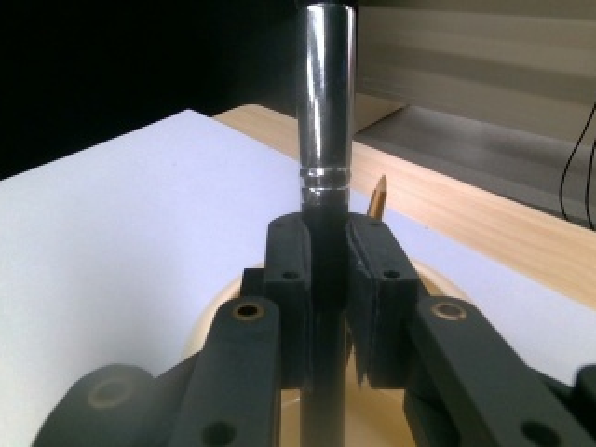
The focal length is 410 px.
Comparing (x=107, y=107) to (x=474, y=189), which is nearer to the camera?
(x=474, y=189)

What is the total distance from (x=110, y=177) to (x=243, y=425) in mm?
429

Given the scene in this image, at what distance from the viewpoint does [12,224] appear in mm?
369

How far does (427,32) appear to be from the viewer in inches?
53.25

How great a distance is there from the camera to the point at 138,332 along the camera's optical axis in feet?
0.835

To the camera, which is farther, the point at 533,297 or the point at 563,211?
the point at 563,211

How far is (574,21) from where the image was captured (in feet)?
3.456

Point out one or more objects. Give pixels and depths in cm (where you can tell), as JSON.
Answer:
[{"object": "dark pen", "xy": [323, 120], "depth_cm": 8.3}, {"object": "wooden pencil", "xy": [377, 198]}, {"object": "cream holder", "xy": [373, 418]}]

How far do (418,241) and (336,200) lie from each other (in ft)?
0.751

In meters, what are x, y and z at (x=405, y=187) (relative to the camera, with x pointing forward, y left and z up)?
(0.391, -0.103, 0.035)

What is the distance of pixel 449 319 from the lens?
69 mm

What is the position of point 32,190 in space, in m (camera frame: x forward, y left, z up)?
(0.418, 0.282, 0.035)

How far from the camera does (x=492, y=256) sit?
307 mm

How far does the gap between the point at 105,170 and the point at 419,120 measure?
1779 millimetres

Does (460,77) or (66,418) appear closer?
(66,418)

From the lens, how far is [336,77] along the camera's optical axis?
8.2cm

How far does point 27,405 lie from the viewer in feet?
0.722

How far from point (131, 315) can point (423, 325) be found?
0.243 meters
